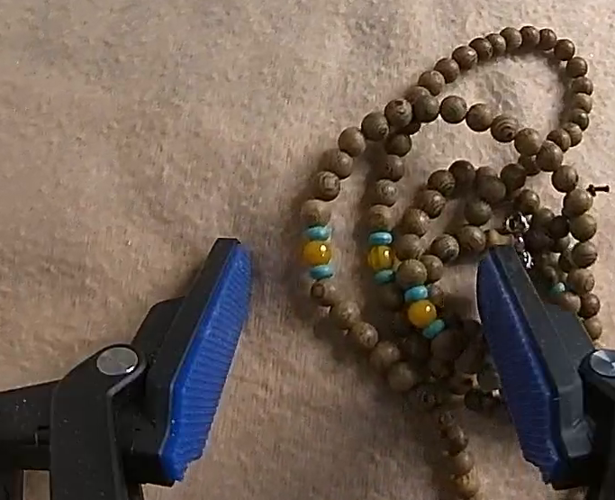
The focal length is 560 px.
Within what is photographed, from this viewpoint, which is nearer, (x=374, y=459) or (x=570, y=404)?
(x=570, y=404)

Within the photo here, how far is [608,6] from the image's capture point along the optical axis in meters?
0.154

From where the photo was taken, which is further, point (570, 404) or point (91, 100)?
point (91, 100)

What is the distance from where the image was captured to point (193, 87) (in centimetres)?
13.0

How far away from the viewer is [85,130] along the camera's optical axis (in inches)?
4.88

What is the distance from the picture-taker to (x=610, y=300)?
135 millimetres

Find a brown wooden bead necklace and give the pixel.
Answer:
[447, 195]

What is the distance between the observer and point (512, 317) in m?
0.095

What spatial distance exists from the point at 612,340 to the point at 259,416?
0.304ft

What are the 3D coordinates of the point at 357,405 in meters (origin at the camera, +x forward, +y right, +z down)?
(0.123, 0.010, 0.036)

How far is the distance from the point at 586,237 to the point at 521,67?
0.182ft

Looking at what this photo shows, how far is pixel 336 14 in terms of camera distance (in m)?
0.139

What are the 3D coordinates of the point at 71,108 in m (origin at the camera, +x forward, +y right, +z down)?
(0.124, -0.058, -0.032)

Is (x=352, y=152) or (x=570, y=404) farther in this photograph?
(x=352, y=152)

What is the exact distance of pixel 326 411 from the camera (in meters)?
0.122

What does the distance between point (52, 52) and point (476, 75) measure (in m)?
0.115

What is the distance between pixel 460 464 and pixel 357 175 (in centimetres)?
7.4

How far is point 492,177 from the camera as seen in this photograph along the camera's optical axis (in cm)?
12.9
